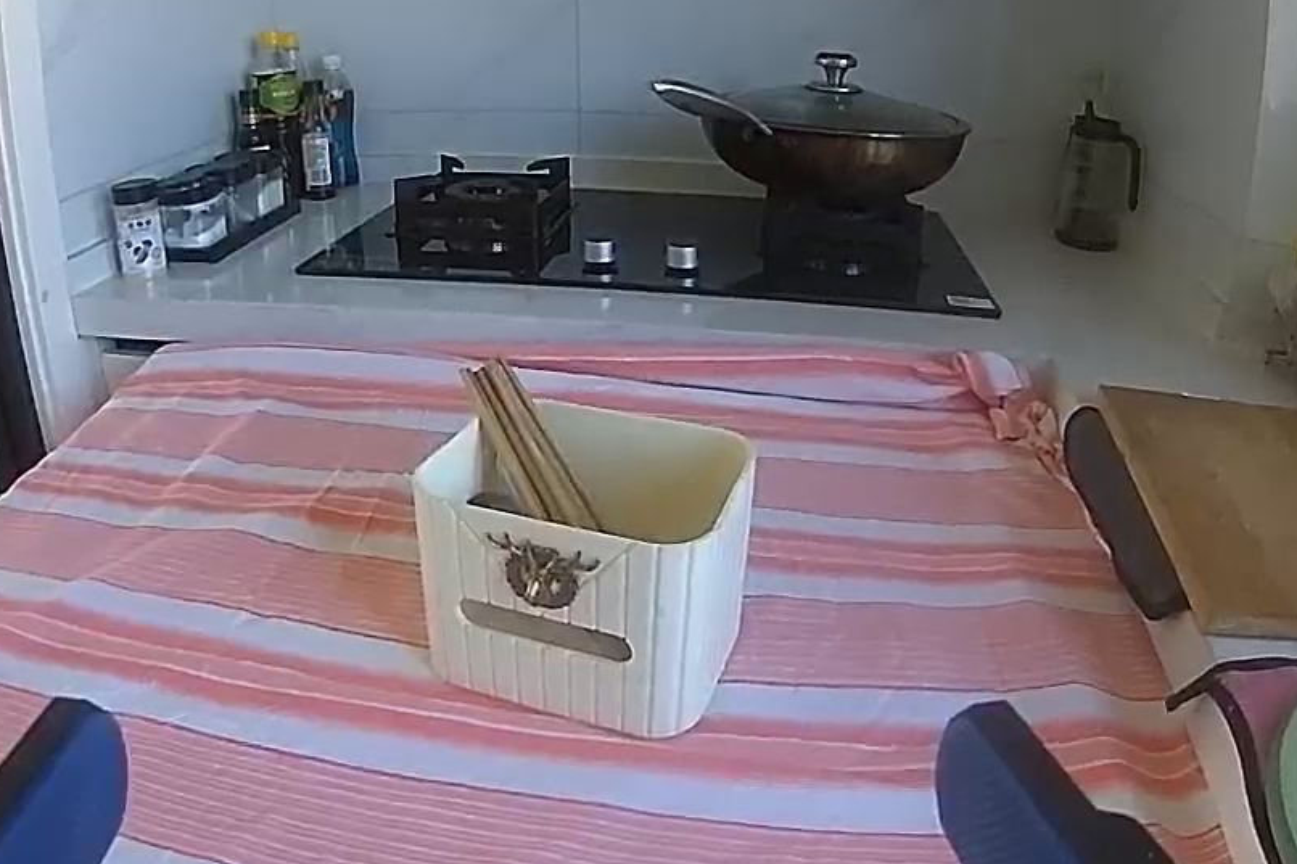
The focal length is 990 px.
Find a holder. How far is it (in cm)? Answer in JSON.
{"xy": [586, 588], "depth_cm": 47.1}
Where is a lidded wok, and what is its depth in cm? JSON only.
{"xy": [835, 129], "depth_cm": 95.2}
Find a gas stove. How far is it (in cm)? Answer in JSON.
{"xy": [650, 250], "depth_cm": 109.6}
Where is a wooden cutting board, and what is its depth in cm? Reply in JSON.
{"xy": [1278, 507], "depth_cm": 51.7}
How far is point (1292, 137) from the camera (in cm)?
73.3
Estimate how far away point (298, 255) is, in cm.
112.6
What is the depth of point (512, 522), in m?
0.475
